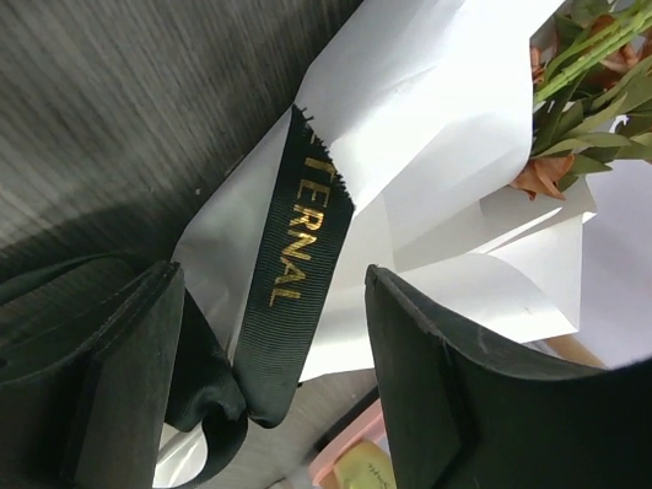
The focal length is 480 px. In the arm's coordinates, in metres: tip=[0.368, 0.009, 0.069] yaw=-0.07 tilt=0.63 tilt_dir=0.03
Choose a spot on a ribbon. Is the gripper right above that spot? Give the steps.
Ribbon: at (300, 247)
Where the gripper would land: (266, 263)
Gap right in the picture ≈ 0.011 m
Gap up in the picture ≈ 0.005 m
Picture right, in the arm's axes = (cos(yaw), sin(yaw)) = (cos(-0.07), sin(-0.07)) = (0.998, -0.070)
Picture up, in the arm's axes = (-sin(yaw), cos(yaw)) = (0.070, 0.998)
Move = gap right · picture right + gap up · picture up = 0.011 · (0.998, -0.070) + 0.005 · (0.070, 0.998) = (0.011, 0.004) m
New position = tip + move = (0.368, 0.009) + (0.011, 0.004) = (0.379, 0.013) m
Distance to move = √(0.011² + 0.004²) = 0.012 m
Lined up (within 0.02 m)? 0.012 < 0.02, so yes
